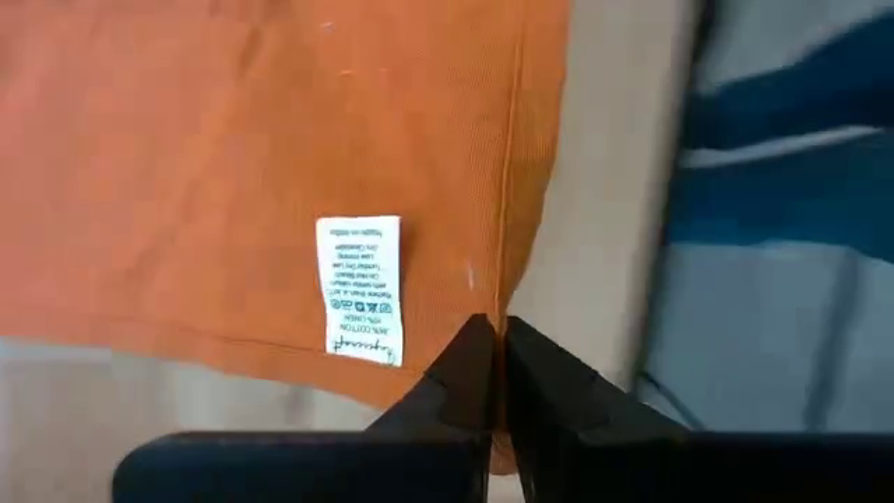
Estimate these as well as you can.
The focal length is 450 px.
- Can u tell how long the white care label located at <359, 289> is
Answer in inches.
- About 2.8 inches.
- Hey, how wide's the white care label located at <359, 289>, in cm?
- About 3.8 centimeters, judging by the image.
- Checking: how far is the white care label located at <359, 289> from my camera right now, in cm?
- Estimated at 22.1 centimeters.
